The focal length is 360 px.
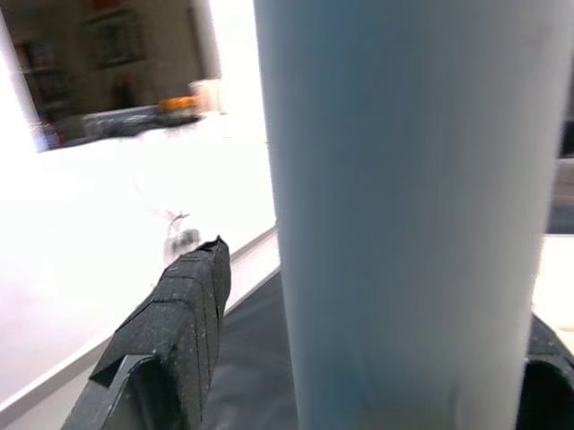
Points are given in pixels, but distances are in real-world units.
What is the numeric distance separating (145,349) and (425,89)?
59 mm

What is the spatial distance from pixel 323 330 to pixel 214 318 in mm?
33

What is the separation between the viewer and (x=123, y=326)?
65mm

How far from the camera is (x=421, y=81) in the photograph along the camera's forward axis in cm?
4.5

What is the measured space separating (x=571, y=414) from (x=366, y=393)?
32mm

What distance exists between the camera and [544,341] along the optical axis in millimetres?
63

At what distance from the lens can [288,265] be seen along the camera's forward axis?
6.3cm

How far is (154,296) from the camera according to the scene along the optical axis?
2.83 inches

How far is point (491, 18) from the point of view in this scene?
0.042m

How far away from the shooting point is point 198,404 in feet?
0.233

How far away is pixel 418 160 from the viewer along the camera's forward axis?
4.7 centimetres

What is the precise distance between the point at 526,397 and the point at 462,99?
5.2 cm

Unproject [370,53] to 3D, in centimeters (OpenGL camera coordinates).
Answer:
(1.0, 1.9, -4.5)

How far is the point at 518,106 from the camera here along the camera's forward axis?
45 mm

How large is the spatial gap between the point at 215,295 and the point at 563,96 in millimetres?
75

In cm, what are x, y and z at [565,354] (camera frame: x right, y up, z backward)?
(4.7, -2.4, -6.1)

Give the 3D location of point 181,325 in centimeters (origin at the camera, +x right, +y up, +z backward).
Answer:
(-1.9, -2.1, -6.6)

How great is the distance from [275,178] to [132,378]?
40 millimetres
